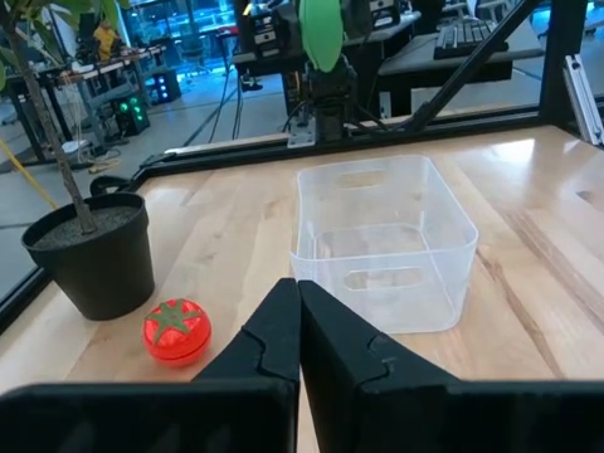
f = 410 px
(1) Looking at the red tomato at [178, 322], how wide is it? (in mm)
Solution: 53
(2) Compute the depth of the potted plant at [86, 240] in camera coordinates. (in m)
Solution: 0.354
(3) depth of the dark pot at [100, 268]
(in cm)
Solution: 37.4
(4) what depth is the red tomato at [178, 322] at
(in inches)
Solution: 12.8
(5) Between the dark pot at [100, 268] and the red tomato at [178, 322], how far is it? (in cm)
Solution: 10.4
